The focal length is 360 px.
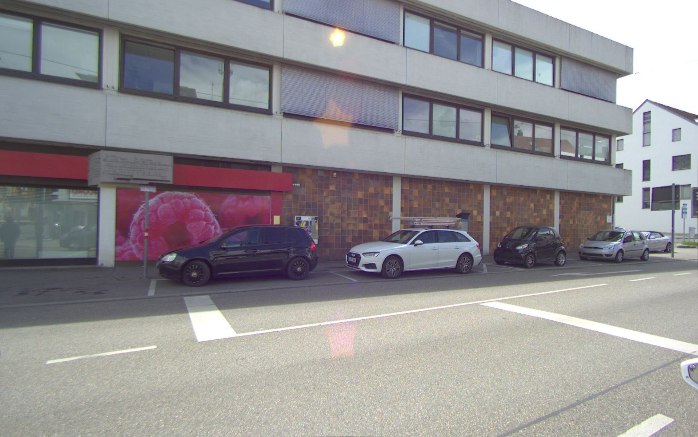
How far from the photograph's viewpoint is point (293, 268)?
9731 mm

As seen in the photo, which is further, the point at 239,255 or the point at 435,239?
the point at 435,239

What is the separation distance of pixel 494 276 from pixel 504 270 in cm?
148

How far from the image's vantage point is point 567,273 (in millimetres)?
11375

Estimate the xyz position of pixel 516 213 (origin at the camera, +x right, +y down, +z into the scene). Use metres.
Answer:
(8.62, -0.38, 18.77)

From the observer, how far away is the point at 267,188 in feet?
43.3

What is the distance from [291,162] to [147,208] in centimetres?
506

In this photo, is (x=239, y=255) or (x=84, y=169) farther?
(x=84, y=169)

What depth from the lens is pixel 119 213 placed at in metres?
11.3

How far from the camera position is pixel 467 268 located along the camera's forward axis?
479 inches

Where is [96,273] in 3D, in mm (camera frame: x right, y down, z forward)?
(-6884, 1354, 9648)

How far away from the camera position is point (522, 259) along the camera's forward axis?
13.5 m

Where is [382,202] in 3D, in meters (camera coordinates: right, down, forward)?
(1.32, -0.75, 15.31)

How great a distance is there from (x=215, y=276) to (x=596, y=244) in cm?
1648

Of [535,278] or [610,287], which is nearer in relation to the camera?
[610,287]

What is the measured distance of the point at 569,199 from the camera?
2057cm

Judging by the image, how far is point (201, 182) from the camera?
1191cm

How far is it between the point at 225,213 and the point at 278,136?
3192 mm

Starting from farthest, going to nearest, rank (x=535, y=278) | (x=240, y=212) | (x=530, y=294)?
(x=240, y=212), (x=535, y=278), (x=530, y=294)

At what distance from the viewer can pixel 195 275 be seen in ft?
28.2

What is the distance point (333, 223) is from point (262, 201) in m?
2.94

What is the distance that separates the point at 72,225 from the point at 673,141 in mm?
54882

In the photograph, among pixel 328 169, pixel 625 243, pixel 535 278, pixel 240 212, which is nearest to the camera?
pixel 535 278
